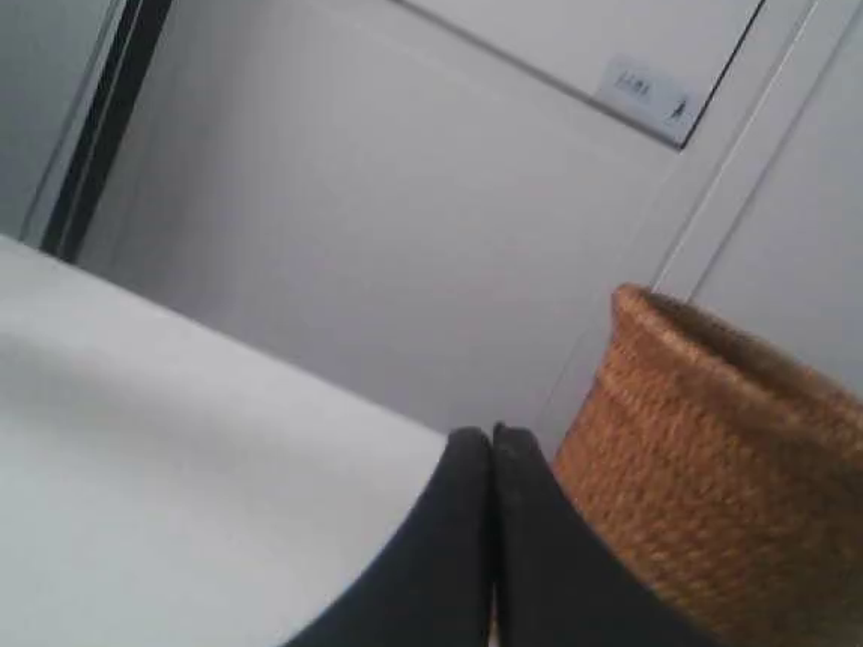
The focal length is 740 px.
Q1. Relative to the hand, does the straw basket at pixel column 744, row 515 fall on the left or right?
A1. The answer is right.

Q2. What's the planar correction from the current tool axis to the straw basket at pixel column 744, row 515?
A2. You'd move 0.127 metres right and 0.159 metres down.

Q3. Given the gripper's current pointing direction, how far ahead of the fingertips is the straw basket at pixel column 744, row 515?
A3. About 0.197 metres.

